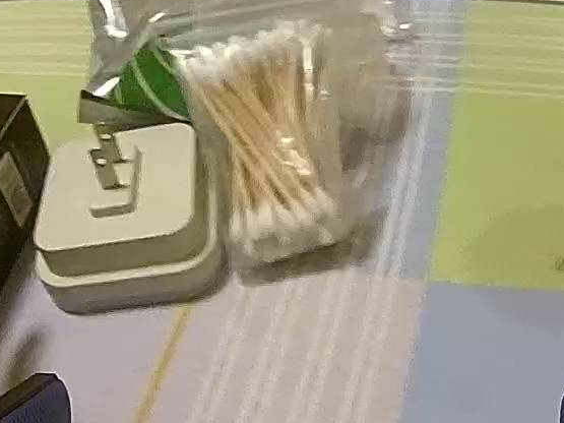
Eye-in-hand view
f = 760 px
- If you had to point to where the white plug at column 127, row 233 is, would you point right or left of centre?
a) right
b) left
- b)
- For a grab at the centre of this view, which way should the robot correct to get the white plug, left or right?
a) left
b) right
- a)
